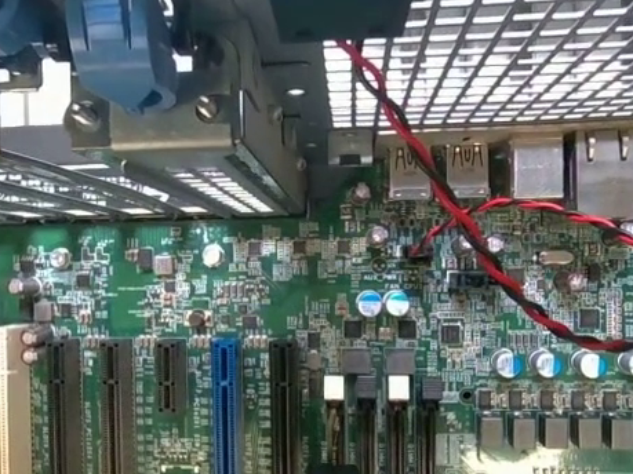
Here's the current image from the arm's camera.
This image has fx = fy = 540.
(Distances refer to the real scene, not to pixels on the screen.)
Give an estimate of the distance between the spot at pixel (304, 256) and the spot at pixel (84, 215). Round it.
about 8cm
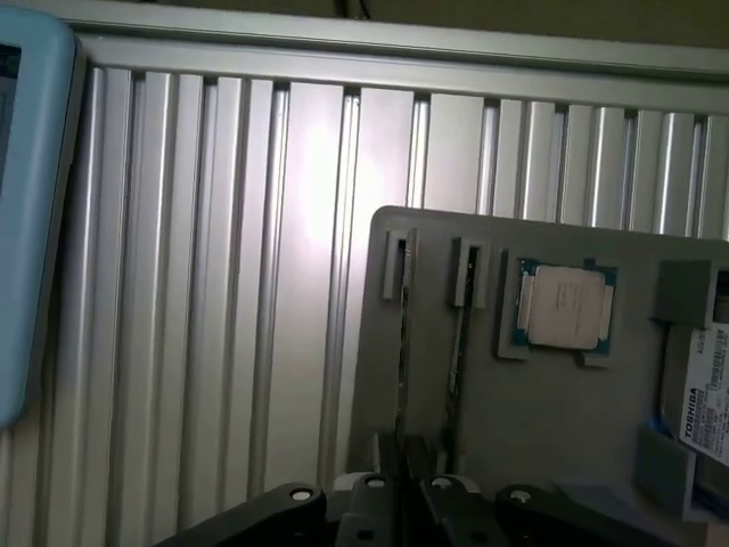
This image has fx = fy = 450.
Give an estimate of the distance between the aluminium slats at (309, 204) and the ram at (403, 329). Round it.
about 9cm
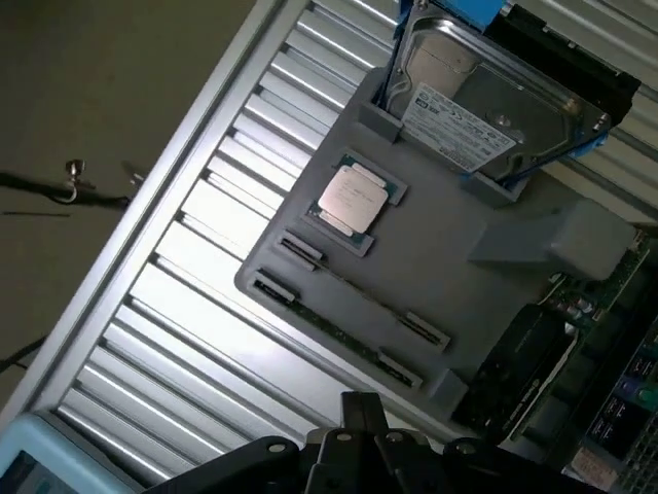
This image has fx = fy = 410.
Give an estimate of the distance between the ram at (334, 324) and the spot at pixel (16, 124). Round it.
about 143cm
